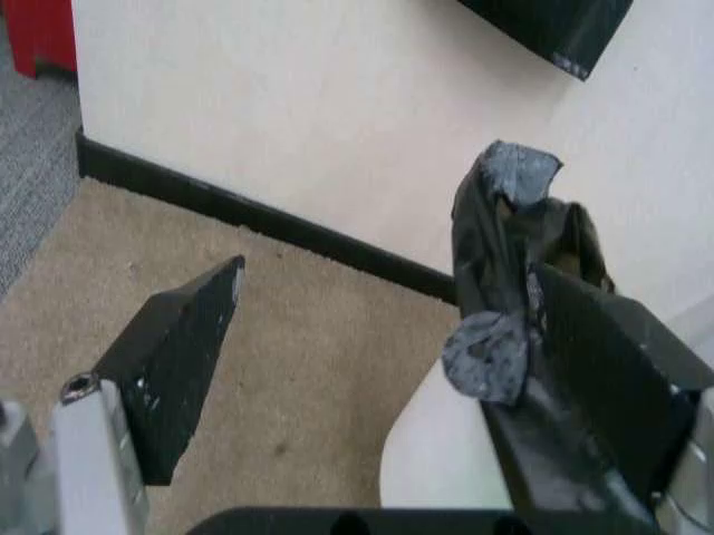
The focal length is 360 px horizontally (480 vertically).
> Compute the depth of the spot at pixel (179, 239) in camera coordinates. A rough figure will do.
62 centimeters
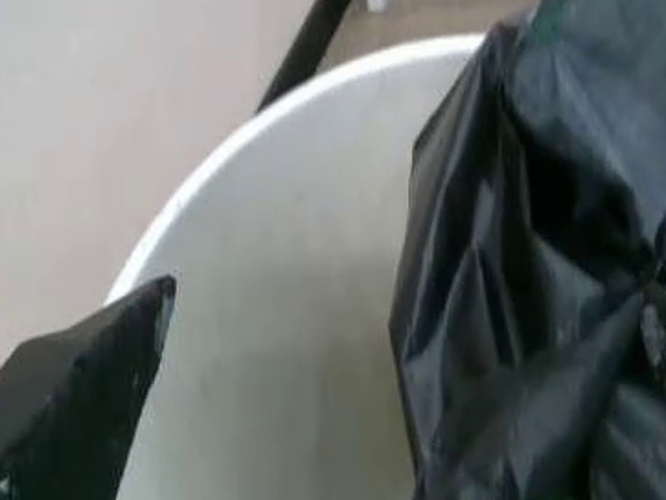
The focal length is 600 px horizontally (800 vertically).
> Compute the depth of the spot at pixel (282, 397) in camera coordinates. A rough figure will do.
37 centimeters
